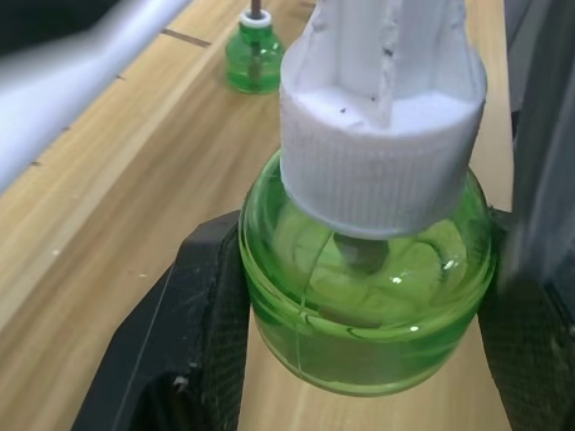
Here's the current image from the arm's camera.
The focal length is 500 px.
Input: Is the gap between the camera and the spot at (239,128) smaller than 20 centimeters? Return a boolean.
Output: False
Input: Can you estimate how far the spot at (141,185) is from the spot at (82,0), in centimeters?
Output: 22.7 centimeters.
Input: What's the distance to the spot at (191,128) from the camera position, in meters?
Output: 0.327 meters.
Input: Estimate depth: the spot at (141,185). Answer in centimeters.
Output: 29.4 centimeters.
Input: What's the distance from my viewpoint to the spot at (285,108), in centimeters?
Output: 6.3 centimeters.
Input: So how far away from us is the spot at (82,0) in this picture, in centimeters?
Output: 7.3 centimeters.
